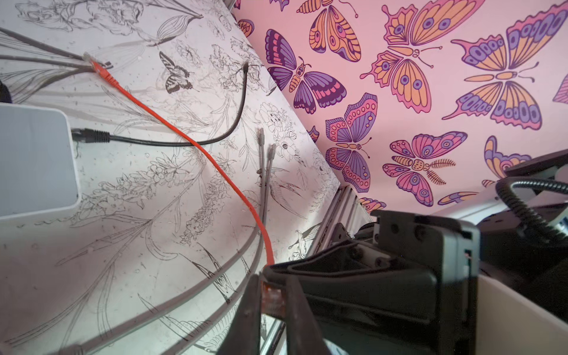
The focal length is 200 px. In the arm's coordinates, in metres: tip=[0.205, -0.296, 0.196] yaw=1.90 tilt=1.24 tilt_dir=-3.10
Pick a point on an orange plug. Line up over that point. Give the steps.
Orange plug: pixel (271, 299)
Going straight down, the gripper lands at: (266, 290)
Gap right in the picture ≈ 0.003 m
Gap up in the picture ≈ -0.003 m
Picture right, in the arm's axes = (cos(yaw), sin(yaw)) = (cos(1.90), sin(1.90)) = (-0.323, 0.946)
Picture up, in the arm's axes = (-sin(yaw), cos(yaw)) = (-0.946, -0.323)
Move = gap right × picture right + gap up × picture up = 0.003 × (-0.323, 0.946) + (-0.003) × (-0.946, -0.323) = (0.002, 0.004) m
Goal = tip + move = (0.205, -0.296) + (0.002, 0.004) = (0.207, -0.292) m
Length of the move = √(0.002² + 0.004²) = 0.004 m
Already lined up (within 0.02 m)? 0.004 < 0.02, so yes
